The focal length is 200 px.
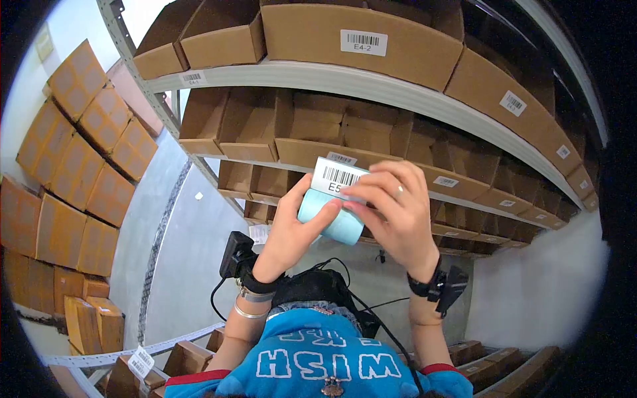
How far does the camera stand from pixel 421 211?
0.179 m

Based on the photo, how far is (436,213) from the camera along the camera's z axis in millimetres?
789

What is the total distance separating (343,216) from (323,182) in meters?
0.047

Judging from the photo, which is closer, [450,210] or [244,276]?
[244,276]

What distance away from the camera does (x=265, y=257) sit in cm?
23.2

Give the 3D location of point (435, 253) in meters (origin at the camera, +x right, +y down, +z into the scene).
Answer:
(0.166, 0.075, 0.214)

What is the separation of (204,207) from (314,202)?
1710 mm

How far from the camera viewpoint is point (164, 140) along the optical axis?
200.5 centimetres

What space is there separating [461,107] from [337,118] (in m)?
0.341

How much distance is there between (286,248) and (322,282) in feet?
1.215

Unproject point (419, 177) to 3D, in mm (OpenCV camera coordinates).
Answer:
(122, -18, 190)

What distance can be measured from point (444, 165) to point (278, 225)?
1.986ft

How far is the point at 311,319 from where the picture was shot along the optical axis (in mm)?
374

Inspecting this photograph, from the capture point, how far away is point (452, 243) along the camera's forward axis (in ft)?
3.830

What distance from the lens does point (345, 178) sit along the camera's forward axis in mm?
238

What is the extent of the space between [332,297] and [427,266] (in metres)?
0.381

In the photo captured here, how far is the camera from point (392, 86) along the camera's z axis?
30.1cm

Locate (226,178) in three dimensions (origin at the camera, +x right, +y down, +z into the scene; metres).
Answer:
(-0.402, -0.086, 0.989)

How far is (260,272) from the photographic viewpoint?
0.768ft
